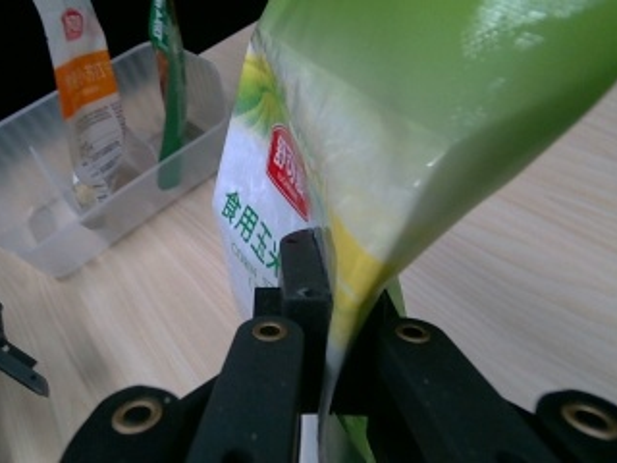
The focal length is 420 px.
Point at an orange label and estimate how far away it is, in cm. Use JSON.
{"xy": [85, 76], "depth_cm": 35.3}
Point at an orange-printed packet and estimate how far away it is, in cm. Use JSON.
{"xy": [80, 51], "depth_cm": 34.1}
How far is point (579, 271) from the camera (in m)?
0.271
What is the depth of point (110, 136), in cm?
37.9
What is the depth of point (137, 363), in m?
0.304
